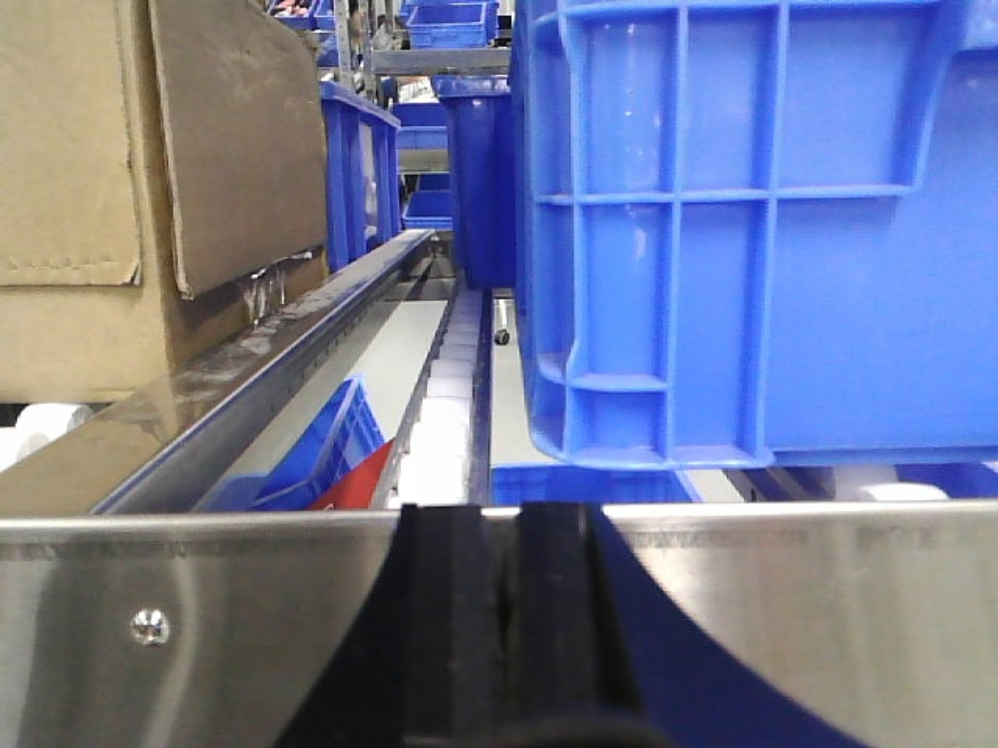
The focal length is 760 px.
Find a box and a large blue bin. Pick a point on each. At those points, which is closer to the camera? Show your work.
Box: at (164, 164), depth ≈ 33.5 cm
Large blue bin: at (476, 102), depth ≈ 57.9 cm
Depths: 33.5 < 57.9
Closer: box
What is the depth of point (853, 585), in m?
0.183
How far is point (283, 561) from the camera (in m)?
0.177
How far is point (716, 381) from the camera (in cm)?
24.9
